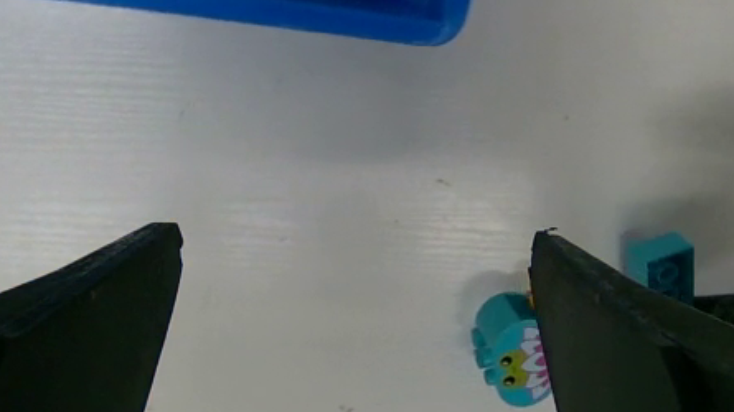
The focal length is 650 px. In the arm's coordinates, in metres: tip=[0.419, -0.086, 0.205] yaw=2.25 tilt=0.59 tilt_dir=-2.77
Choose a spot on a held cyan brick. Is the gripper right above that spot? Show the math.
Held cyan brick: at (660, 264)
Spot straight below the gripper: (291, 85)
Error right in the image ≈ 0.203 m
Error up in the image ≈ -0.102 m
Image right, in the arm's axes = (cos(yaw), sin(yaw)) = (cos(2.25), sin(2.25)) = (-0.628, 0.778)
Image up, in the arm's axes = (-sin(yaw), cos(yaw)) = (-0.778, -0.628)
Move = error right * image right + error up * image up = 0.203 * (-0.628, 0.778) + (-0.102) * (-0.778, -0.628) = (-0.048, 0.222) m
New position = tip + move = (0.419, -0.086) + (-0.048, 0.222) = (0.371, 0.136) m
Distance to move = sqrt((-0.048)^2 + 0.222^2) = 0.227 m
Lined up (within 0.02 m)? 0.227 >= 0.02, so no
